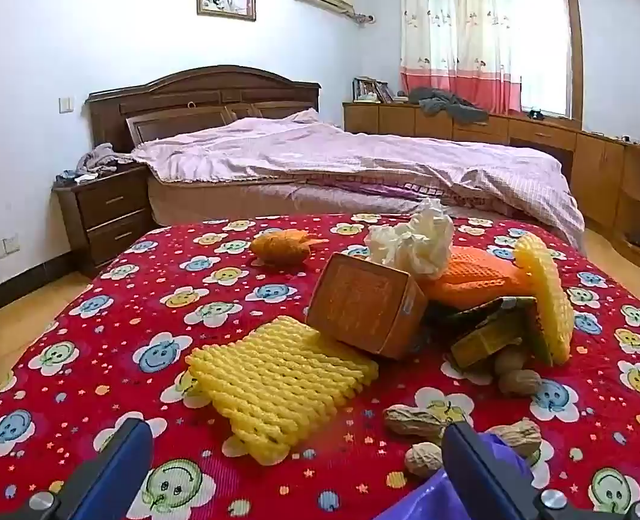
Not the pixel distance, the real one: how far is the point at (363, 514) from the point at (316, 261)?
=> Roughly 25.3 cm.
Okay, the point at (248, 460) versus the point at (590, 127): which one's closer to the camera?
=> Closer: the point at (248, 460)
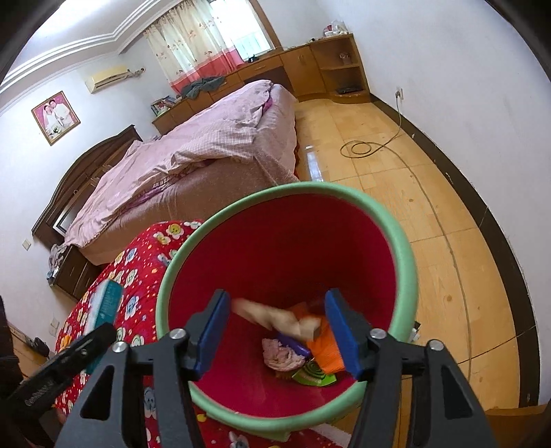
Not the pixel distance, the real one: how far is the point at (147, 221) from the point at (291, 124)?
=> Roughly 118.4 cm.
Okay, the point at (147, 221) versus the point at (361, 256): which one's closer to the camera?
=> Closer: the point at (361, 256)
